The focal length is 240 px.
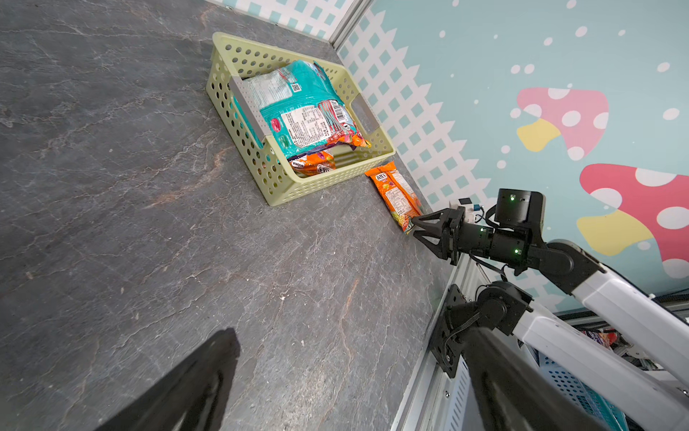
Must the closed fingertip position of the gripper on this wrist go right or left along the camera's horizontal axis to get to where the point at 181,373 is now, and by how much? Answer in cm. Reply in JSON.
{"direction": "left", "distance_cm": 4.8}

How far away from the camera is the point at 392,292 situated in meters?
0.436

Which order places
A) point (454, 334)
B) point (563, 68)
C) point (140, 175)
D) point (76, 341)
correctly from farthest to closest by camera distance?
point (563, 68)
point (454, 334)
point (140, 175)
point (76, 341)

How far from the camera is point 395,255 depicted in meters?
0.489

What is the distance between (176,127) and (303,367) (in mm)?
313

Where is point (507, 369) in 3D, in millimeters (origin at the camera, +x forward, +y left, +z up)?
(71, -48, -45)

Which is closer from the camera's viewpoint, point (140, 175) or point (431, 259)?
point (140, 175)

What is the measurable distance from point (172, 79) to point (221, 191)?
0.164 meters

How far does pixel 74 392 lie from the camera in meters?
0.170

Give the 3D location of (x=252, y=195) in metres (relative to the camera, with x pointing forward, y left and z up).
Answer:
(0.332, 0.131, 0.018)

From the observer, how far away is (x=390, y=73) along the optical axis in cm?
74.3

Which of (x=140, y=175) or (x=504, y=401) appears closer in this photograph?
(x=504, y=401)

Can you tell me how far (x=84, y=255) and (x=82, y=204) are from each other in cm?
4.5

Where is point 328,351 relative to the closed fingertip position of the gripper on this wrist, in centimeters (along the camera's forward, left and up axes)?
(21.1, 2.4, -12.0)

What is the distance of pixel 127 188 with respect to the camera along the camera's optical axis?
0.792 ft

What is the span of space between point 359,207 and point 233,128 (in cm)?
25.4

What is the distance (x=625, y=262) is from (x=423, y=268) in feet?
1.577

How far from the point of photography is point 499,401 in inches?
3.10

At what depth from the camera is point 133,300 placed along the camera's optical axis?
209 millimetres

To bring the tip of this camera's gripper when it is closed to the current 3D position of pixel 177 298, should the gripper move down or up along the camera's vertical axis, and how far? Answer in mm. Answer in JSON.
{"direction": "down", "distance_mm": 30}

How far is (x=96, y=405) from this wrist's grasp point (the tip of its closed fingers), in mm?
214

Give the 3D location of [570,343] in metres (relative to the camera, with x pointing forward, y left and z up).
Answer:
(0.383, -0.354, -0.201)

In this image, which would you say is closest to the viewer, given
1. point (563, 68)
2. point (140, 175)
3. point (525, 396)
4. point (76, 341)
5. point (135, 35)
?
point (525, 396)

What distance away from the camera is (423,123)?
0.727 meters

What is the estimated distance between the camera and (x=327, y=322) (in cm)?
32.3

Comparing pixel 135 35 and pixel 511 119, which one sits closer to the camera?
pixel 135 35

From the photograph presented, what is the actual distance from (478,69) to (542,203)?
16.04 inches
